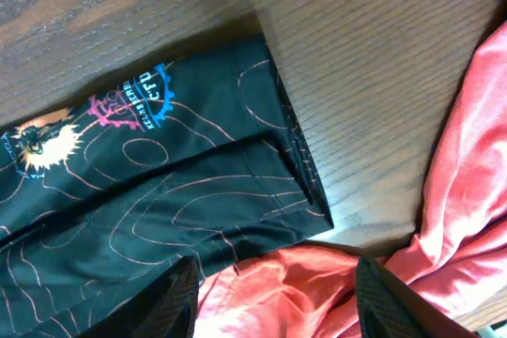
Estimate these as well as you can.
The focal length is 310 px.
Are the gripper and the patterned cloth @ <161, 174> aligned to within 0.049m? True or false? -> false
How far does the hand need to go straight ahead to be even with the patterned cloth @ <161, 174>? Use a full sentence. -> The along-axis distance from the fingertips to the patterned cloth @ <161, 174> works out to 0.087m.
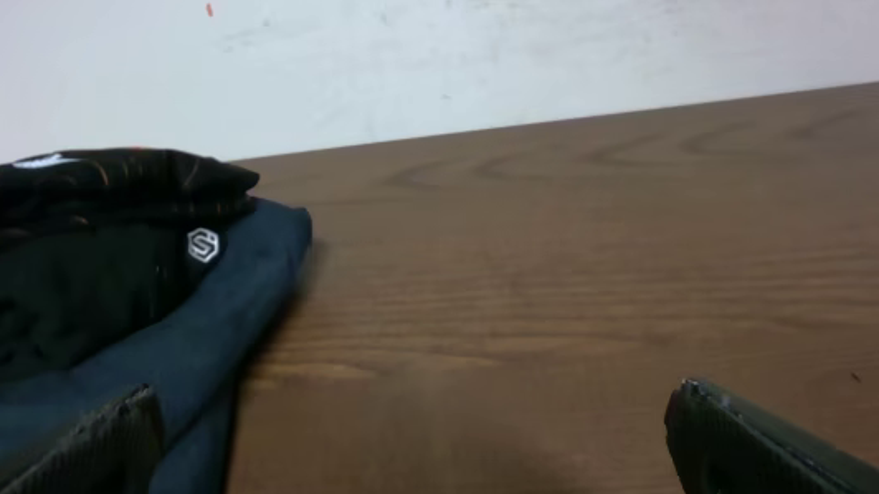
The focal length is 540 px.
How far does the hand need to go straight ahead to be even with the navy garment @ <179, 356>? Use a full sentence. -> The along-axis distance from the fingertips to the navy garment @ <179, 356> works out to 0.140m.
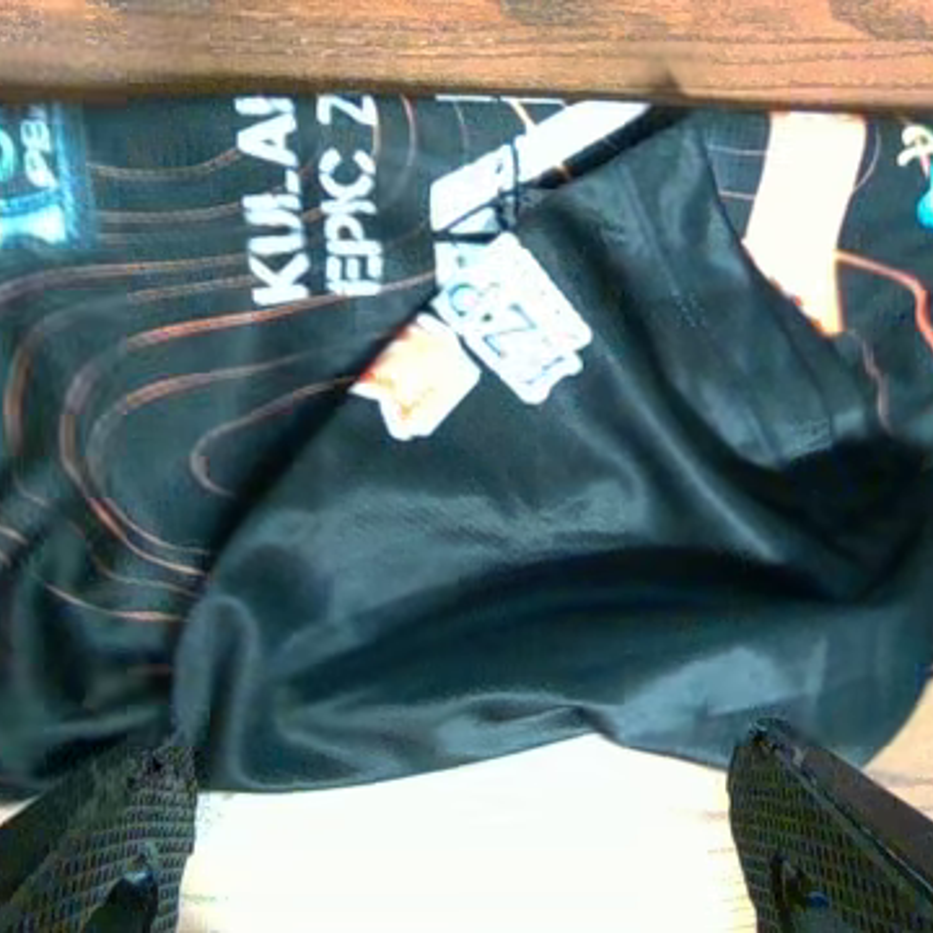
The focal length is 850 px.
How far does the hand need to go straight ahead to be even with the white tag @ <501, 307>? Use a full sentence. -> The along-axis distance from the fingertips to the white tag @ <501, 307> works out to 0.128m.
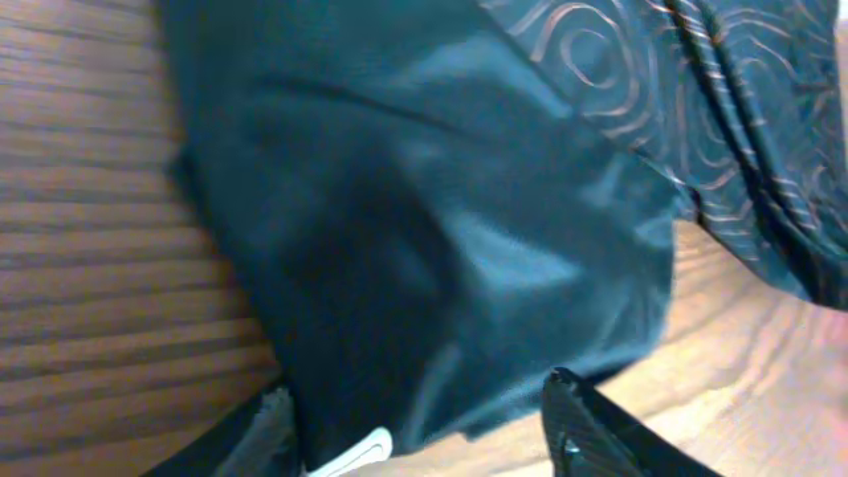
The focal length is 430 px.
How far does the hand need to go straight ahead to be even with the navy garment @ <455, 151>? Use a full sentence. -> The along-axis distance from the fingertips to the navy garment @ <455, 151> works out to 0.059m.
